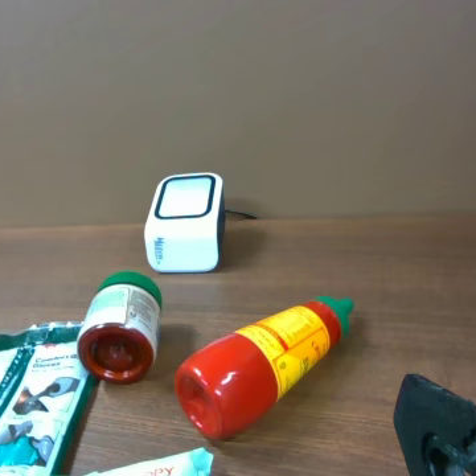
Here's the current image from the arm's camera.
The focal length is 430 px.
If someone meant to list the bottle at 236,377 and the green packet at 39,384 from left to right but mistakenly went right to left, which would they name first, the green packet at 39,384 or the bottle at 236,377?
The bottle.

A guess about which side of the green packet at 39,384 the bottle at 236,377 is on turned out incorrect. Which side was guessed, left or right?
Left.

